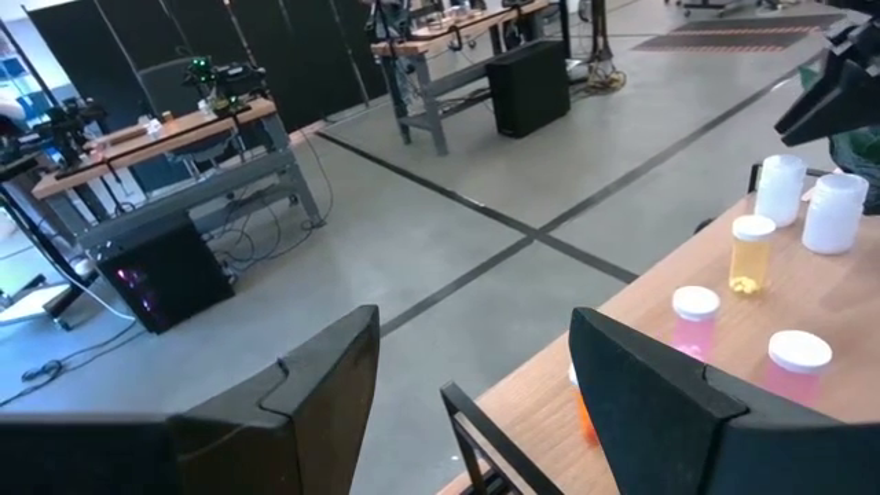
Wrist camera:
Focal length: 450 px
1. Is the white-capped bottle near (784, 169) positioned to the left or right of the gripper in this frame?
The answer is right.
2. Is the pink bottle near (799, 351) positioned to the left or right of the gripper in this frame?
The answer is right.
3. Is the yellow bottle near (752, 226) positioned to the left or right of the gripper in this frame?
The answer is right.
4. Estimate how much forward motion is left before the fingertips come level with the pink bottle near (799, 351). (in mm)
I'd say 108 millimeters.
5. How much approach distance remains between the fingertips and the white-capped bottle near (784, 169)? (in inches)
I'd say 11.5 inches.
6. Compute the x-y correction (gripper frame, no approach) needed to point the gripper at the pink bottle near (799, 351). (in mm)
Aligning the claw with the pink bottle near (799, 351) in the gripper's frame takes 180 millimeters to the right and 75 millimeters down.
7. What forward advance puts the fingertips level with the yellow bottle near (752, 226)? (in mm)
The yellow bottle near (752, 226): 225 millimeters.
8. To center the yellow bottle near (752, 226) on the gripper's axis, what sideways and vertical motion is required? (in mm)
It's 224 millimeters to the right and 41 millimeters down in the gripper's frame.
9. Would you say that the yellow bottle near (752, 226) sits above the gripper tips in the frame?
Yes.
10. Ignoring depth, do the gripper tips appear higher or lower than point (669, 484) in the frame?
The gripper tips are higher in the frame.
